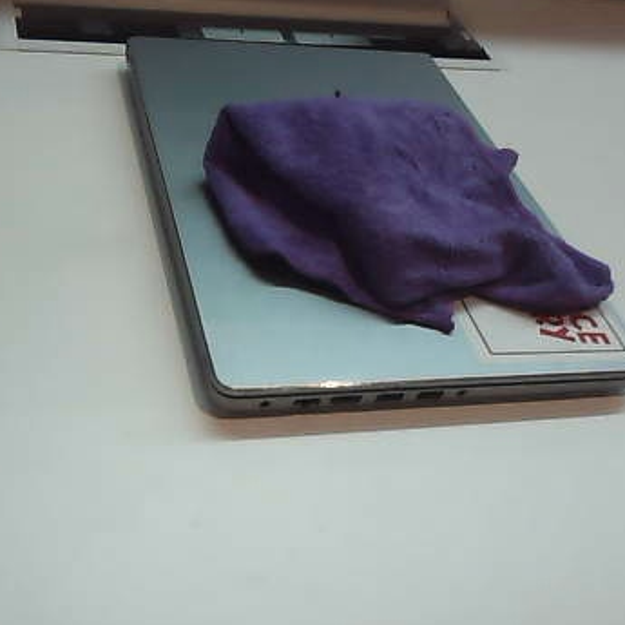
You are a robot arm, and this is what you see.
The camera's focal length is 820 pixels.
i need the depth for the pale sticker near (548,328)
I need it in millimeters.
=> 423 mm
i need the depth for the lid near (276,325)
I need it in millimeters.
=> 395 mm
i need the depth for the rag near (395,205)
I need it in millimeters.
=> 412 mm
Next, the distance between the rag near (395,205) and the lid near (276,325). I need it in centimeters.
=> 8.8 cm
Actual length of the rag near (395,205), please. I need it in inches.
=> 8.8 in
